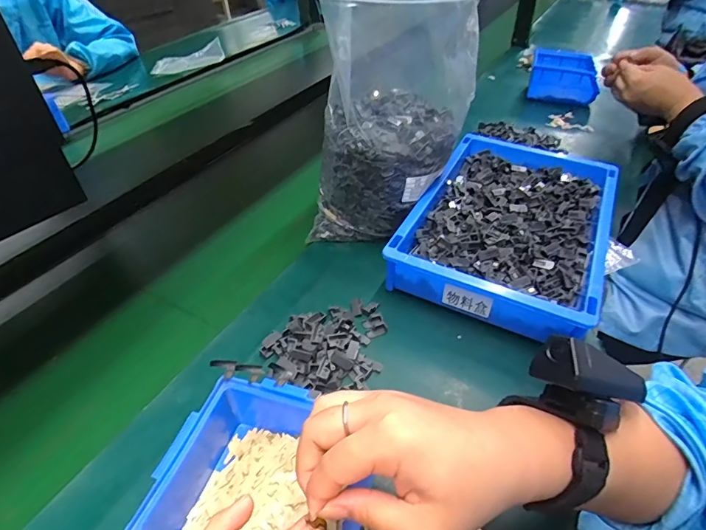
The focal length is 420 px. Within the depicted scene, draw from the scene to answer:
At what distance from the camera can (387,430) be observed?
0.211 m

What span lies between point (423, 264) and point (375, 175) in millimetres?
115

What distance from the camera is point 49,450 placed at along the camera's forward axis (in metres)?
0.381

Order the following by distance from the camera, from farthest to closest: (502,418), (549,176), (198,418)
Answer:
(549,176) > (198,418) > (502,418)

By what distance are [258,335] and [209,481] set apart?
15.0 cm

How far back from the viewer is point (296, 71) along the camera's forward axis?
1.177 metres

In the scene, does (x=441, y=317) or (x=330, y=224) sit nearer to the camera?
(x=441, y=317)

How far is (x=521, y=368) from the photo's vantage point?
41.9cm

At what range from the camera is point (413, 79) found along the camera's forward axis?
55.7 centimetres

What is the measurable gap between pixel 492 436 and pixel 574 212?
1.284ft

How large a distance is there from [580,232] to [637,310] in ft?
1.127

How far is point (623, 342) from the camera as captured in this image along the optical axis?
753 millimetres

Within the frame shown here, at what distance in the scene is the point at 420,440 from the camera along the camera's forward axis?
0.689 feet

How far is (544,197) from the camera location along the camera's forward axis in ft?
1.809

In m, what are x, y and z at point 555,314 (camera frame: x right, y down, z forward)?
(0.183, 0.044, 0.384)

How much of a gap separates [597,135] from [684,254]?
0.889ft

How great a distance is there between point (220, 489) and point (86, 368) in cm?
22.9

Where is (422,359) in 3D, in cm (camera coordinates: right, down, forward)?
(7.0, 9.6, 43.2)

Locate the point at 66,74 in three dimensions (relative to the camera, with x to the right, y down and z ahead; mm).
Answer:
(-723, -482, 1072)

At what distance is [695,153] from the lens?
0.578m

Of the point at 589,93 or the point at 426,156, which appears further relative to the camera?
the point at 589,93

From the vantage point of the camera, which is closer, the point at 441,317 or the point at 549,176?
the point at 441,317

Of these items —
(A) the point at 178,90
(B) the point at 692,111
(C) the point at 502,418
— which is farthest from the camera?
(A) the point at 178,90
